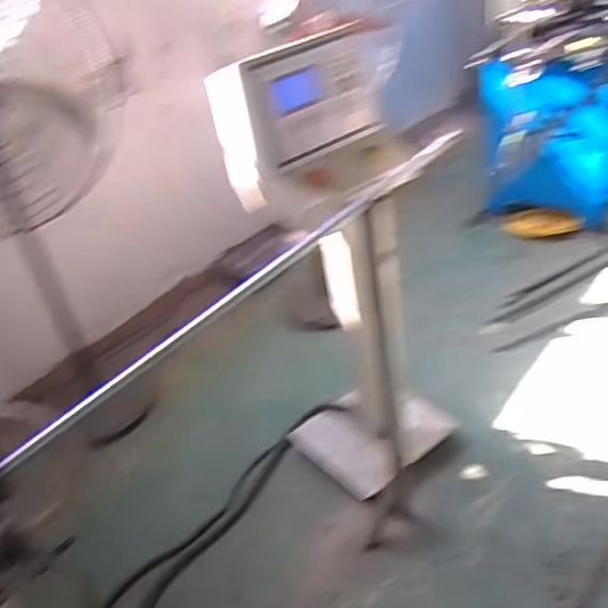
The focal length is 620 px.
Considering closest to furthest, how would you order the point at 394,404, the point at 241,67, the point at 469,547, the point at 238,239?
the point at 241,67 < the point at 394,404 < the point at 469,547 < the point at 238,239

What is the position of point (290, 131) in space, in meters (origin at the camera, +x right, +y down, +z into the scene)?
(-0.030, -0.391, 1.399)

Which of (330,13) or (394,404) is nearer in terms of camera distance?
(394,404)

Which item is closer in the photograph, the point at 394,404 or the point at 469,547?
the point at 394,404

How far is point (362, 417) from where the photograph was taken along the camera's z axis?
1.878 meters

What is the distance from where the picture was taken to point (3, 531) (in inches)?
48.61

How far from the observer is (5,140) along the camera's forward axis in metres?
1.790

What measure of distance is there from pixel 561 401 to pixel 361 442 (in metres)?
0.763

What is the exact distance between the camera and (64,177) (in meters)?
1.895

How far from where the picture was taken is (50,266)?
2105mm

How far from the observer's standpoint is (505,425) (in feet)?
6.704

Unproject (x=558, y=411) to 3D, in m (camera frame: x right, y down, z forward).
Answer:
(0.851, 0.358, 2.064)

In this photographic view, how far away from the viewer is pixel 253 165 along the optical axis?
149.3cm

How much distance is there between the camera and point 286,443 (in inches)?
81.63

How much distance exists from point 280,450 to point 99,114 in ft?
3.959

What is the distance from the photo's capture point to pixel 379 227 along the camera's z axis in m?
1.298

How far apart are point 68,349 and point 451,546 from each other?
1.489 meters

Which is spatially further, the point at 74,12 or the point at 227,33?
the point at 227,33

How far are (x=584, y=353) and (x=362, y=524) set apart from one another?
3.452ft

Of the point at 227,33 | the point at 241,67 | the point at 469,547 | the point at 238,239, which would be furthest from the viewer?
the point at 238,239

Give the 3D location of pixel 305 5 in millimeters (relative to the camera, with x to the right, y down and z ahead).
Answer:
(5, -1007, 2084)

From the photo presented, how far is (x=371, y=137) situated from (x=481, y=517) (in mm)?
1165

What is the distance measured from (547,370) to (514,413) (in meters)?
0.228
